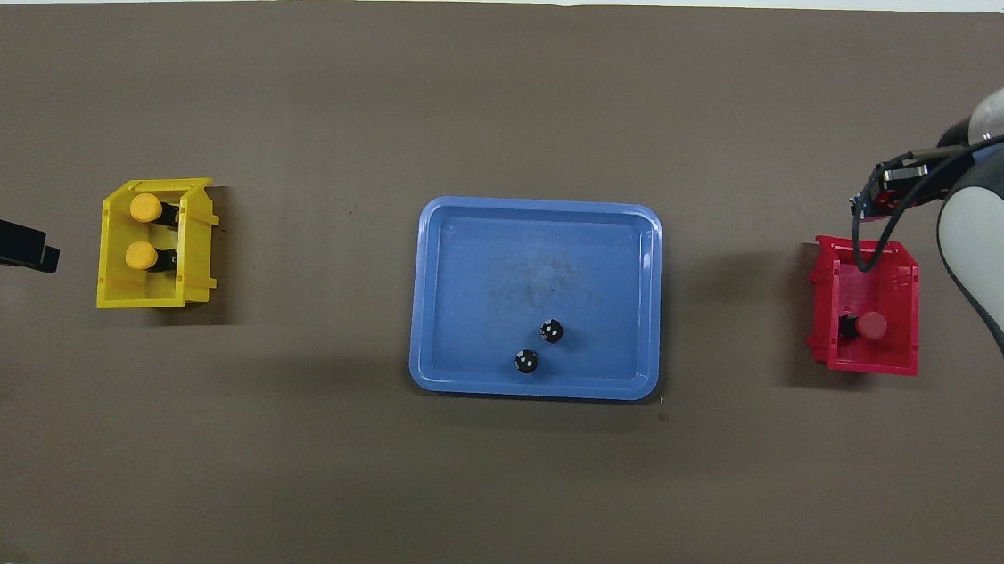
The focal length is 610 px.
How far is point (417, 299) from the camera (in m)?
0.83
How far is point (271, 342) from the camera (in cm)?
84.1
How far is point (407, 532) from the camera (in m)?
0.81
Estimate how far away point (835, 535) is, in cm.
81.3
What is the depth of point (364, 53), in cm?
89.1
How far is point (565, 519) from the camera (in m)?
0.82
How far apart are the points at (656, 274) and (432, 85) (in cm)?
42.2
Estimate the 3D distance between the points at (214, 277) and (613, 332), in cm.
55.9
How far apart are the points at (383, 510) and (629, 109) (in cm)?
65.3
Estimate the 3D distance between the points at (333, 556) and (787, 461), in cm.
62.1
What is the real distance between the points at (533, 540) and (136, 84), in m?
0.86
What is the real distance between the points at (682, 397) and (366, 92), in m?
0.63
